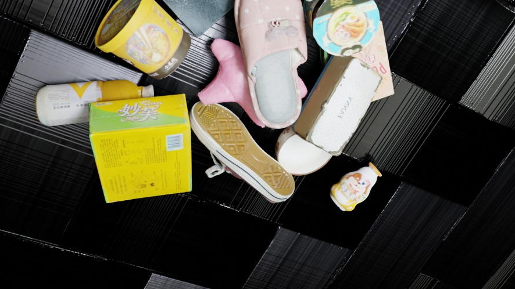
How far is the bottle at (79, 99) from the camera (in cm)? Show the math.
Endpoints: (35, 106), (153, 96)
True span: about 20.1 cm
Span in the image = sqrt((153 - 35)^2 + (106 - 96)^2) = 118 px
Focal length: about 530 px
Depth = focal length * true span / span in the image = 530 * 20.1 / 118 = 90.3 cm
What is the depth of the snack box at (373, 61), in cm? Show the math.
Endpoints: (379, 22), (392, 94)
True span: about 13.9 cm
Span in the image = sqrt((392 - 379)^2 + (94 - 22)^2) = 73 px
Depth = focal length * true span / span in the image = 530 * 13.9 / 73 = 100.9 cm
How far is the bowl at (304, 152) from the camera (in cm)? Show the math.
Endpoints: (279, 135), (323, 166)
True span: about 10.4 cm
Span in the image = sqrt((323 - 279)^2 + (166 - 135)^2) = 54 px
Depth = focal length * true span / span in the image = 530 * 10.4 / 54 = 102.1 cm
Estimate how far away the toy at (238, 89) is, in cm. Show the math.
Endpoints: (211, 50), (307, 90)
True span: about 18.3 cm
Span in the image = sqrt((307 - 211)^2 + (90 - 50)^2) = 104 px
Depth = focal length * true span / span in the image = 530 * 18.3 / 104 = 93.3 cm
